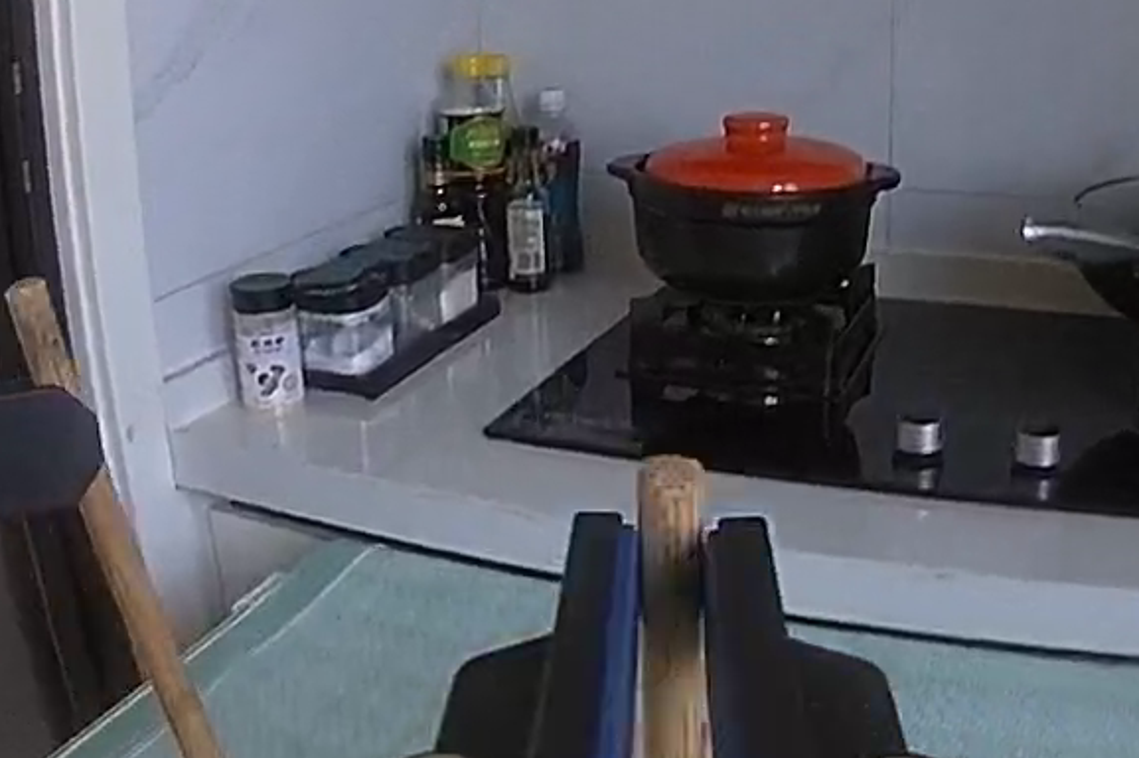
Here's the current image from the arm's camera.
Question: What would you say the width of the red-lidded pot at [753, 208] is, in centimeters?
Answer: Close to 20.2 cm.

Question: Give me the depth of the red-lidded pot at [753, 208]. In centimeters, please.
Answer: 97.0 cm or so.

